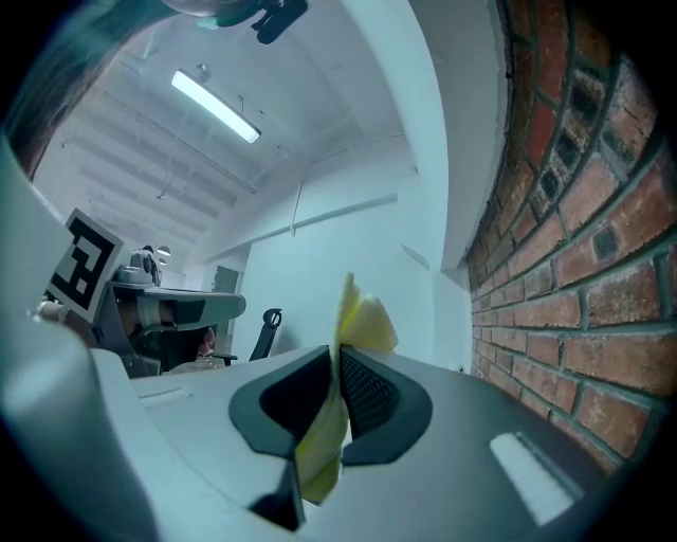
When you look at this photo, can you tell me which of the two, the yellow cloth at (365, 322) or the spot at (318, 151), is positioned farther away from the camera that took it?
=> The spot at (318, 151).
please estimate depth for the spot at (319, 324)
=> 126 centimeters.
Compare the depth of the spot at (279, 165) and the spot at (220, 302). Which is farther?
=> The spot at (279, 165).
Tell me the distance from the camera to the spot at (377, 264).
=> 119 centimeters.
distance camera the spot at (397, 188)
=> 119 centimeters.
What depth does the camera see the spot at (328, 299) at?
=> 130 centimeters.
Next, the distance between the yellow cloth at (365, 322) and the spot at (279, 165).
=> 303 centimeters.
